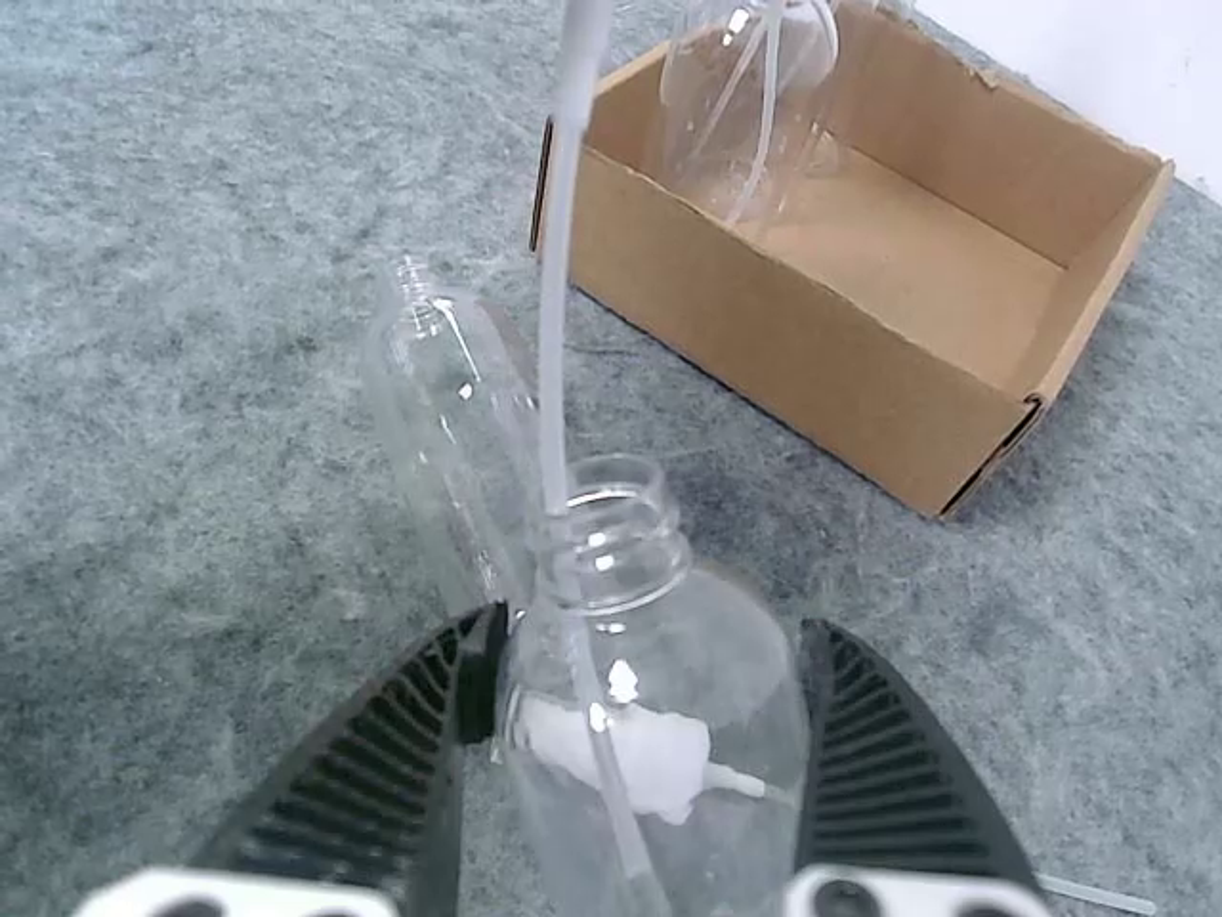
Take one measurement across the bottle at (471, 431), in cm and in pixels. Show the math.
Actual size ≈ 4.0 cm
Endpoints: (385, 447), (536, 420)
Size in the image = √((536 - 385)² + (447 - 420)²) = 153 px
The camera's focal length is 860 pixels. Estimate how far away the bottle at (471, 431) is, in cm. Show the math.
Distance = focal length · actual size / size in the image = 860 · 4.0 / 153 = 22.5 cm
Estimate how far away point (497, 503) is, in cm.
21.7
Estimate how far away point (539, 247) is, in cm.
26.8
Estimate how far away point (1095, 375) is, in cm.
29.5
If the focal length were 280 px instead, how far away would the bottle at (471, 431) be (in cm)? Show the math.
Distance = focal length · actual size / size in the image = 280 · 4.0 / 153 = 7.3 cm
